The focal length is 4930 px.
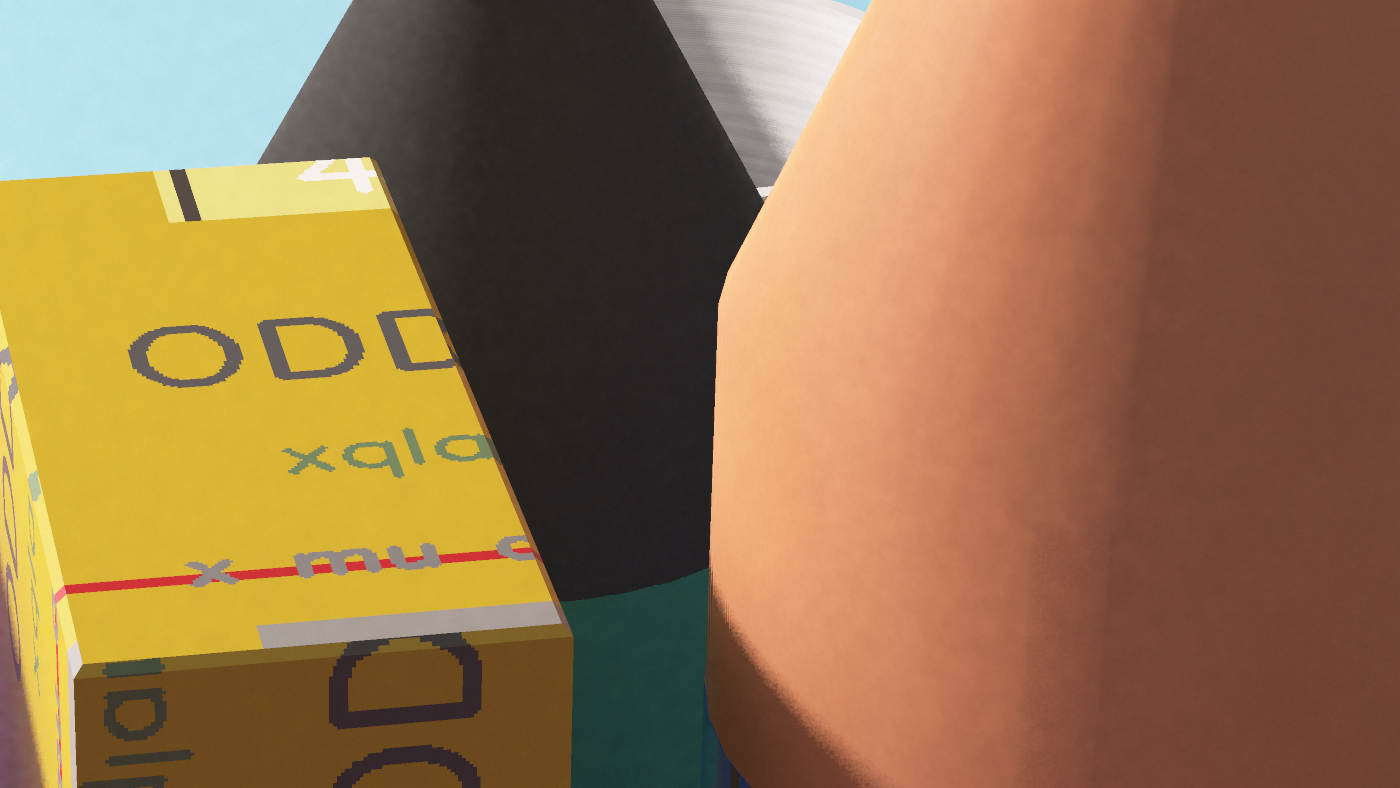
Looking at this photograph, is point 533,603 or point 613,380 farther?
point 613,380

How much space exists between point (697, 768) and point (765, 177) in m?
0.239

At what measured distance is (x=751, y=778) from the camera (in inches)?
16.21

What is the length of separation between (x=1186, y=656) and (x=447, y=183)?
5.57 inches

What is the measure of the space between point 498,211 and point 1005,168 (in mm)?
128

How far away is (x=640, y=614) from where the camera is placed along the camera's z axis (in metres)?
0.514

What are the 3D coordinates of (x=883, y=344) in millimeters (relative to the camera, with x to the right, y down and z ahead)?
(14, -4, 387)

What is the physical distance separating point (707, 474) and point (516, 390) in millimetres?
24

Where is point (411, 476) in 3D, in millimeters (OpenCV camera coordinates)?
(-24, 7, 407)

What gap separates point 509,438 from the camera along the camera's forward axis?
50.0 centimetres

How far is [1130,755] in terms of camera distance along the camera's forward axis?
0.386 m

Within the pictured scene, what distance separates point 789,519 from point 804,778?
0.074 feet

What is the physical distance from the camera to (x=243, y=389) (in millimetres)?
420

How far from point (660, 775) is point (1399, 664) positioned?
0.151 metres

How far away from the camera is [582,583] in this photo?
0.510 metres

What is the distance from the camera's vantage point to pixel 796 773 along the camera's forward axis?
1.328 ft

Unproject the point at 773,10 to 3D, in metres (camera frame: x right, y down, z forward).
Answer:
(0.011, -0.058, 0.747)

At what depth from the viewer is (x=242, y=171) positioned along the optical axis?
0.461 metres

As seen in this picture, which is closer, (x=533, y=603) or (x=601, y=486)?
(x=533, y=603)

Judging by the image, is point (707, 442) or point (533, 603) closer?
point (533, 603)

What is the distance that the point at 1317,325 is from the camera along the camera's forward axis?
37.7cm
